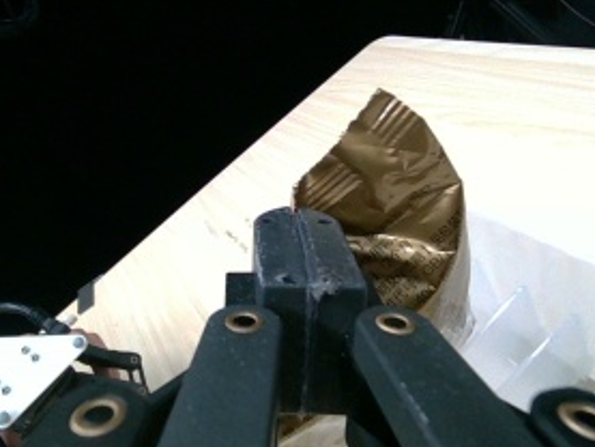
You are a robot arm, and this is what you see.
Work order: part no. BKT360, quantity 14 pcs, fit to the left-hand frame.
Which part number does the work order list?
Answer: BKT360
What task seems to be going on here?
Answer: A robot gripper seems to be handling a shiny wrapper at a table.
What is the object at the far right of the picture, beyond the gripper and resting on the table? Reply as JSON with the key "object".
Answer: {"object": "clear plastic tray or container with dividers"}
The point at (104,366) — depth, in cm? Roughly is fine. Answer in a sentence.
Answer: Looking through the camera, the point at (104,366) is about 31 centimeters away.
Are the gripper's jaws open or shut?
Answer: Shut, or nearly so
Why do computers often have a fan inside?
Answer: A fan moves air over the hot parts to keep them from overheating.
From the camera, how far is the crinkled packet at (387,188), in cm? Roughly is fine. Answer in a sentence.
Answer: The image puts the crinkled packet at (387,188) at a depth of 13 centimeters.
